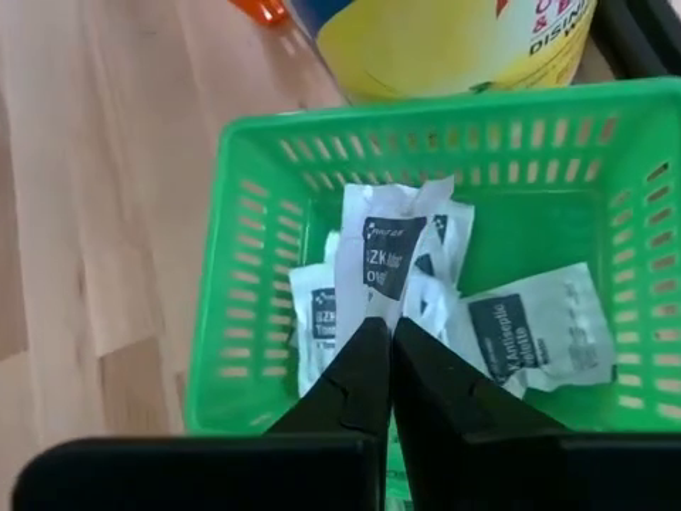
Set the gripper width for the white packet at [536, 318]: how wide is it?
46 mm
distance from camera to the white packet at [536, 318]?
168 mm
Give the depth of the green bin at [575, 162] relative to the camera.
164 mm
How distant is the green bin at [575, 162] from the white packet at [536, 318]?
58 mm
